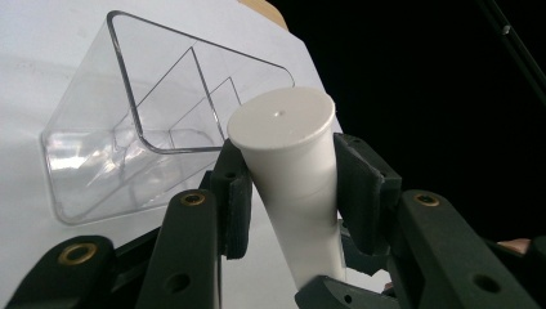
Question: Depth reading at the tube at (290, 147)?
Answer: 0.073 meters.

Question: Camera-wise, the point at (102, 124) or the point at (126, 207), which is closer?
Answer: The point at (102, 124).

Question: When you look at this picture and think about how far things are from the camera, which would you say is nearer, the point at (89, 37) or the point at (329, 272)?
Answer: The point at (329, 272).

